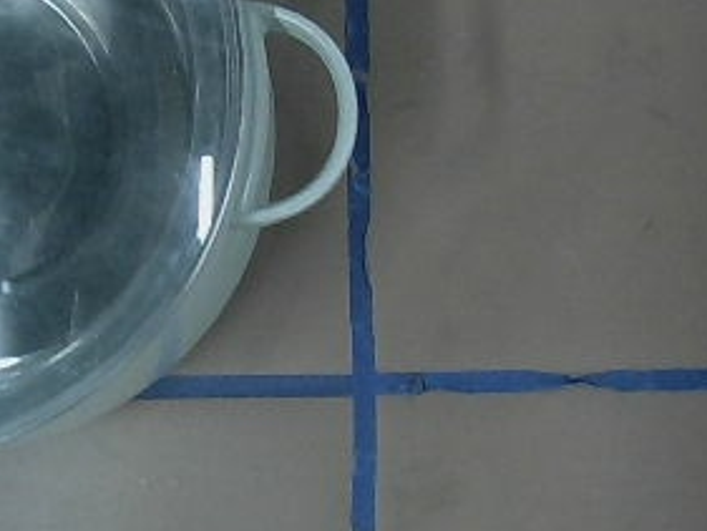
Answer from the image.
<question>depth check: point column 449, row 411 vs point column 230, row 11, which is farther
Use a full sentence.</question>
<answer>Of point column 449, row 411 and point column 230, row 11, the one sitting further away is point column 449, row 411.</answer>
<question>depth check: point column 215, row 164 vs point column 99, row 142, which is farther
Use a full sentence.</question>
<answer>Of point column 215, row 164 and point column 99, row 142, the one sitting further away is point column 99, row 142.</answer>
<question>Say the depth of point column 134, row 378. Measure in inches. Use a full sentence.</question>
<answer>Point column 134, row 378 sits 17.2 in from the camera.</answer>
